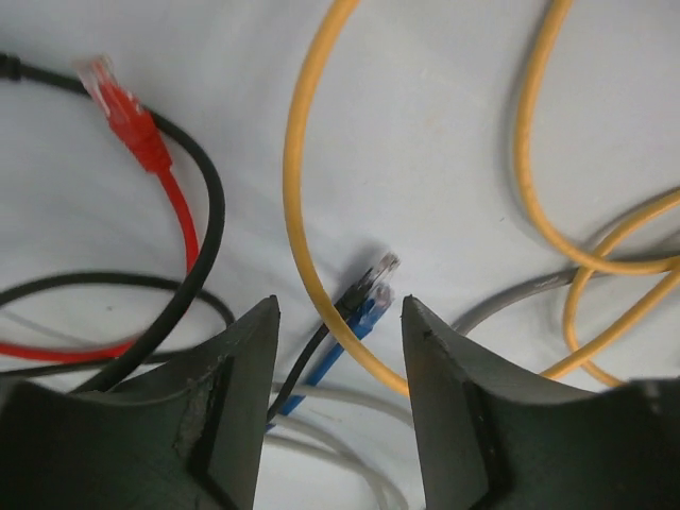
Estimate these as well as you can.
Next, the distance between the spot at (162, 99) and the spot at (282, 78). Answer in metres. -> 0.046 meters
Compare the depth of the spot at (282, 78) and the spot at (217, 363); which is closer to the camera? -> The spot at (217, 363)
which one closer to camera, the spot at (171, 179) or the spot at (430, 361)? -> The spot at (430, 361)
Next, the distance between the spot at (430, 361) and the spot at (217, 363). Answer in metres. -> 0.048 meters
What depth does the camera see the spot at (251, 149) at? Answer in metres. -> 0.167 meters
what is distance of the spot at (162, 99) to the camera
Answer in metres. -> 0.154 meters
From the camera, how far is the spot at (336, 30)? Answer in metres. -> 0.141 meters
